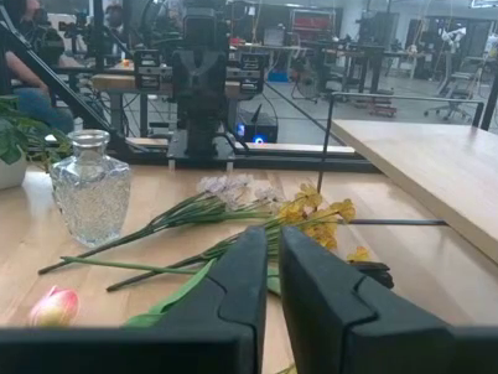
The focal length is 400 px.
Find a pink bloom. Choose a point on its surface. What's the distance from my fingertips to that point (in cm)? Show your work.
Where the fingertips would meet: at (275, 248), depth ≈ 10.9 cm
Pink bloom: at (55, 311), depth ≈ 31.1 cm
Ahead = object depth - fingertip depth = 31.1 - 10.9 = 20.2 cm
Right of the fingertips ≈ -15.2 cm
Down from the fingertips ≈ 8.4 cm
Straight-line distance = √(ahead² + right² + down²) = √(20.2² + (-15.2)² + 8.4²) = 26.6 cm
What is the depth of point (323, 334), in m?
0.073
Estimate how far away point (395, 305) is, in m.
0.064
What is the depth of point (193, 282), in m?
0.393
